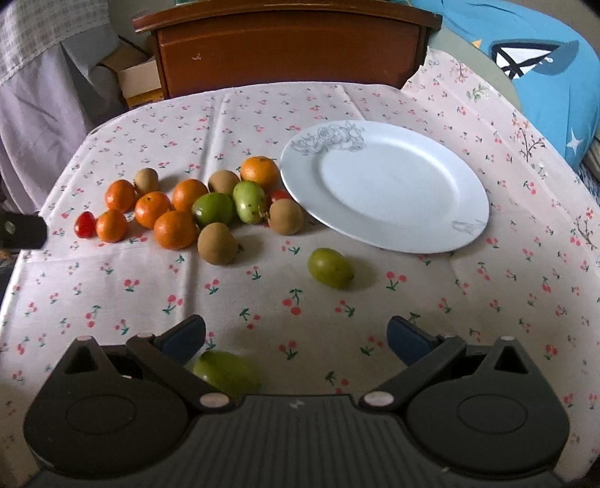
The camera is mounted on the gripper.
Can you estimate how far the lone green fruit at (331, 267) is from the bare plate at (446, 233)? Just about 10.4 cm.
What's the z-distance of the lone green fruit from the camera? Somewhere near 17.4 cm.
